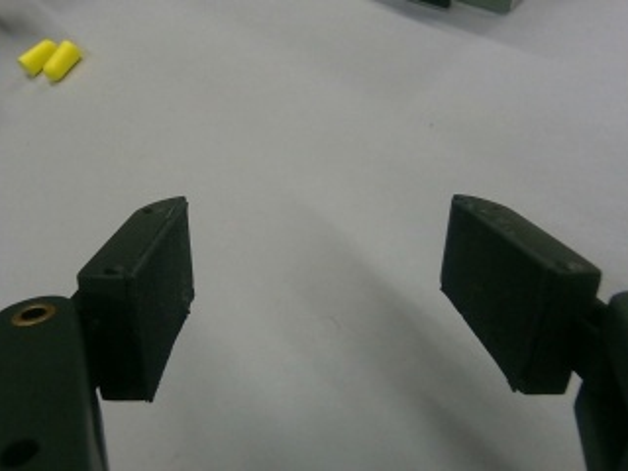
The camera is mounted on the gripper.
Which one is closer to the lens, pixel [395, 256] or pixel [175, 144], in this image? pixel [395, 256]
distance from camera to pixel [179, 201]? approximately 3.8 inches
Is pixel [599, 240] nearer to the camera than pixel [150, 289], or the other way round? pixel [150, 289]
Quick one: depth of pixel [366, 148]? approximately 6.8 inches
